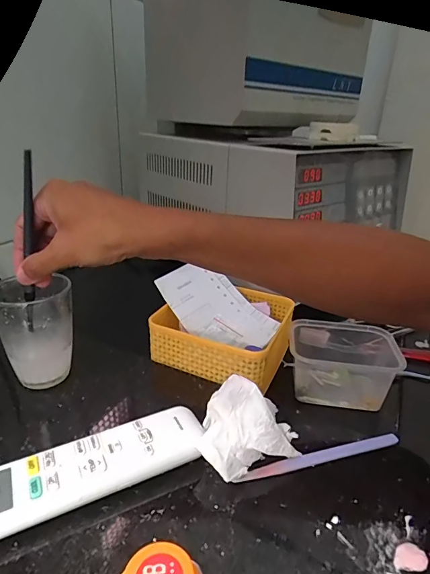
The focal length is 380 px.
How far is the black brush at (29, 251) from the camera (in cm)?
31.4
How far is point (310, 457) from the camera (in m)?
0.288
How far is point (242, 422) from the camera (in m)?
0.245
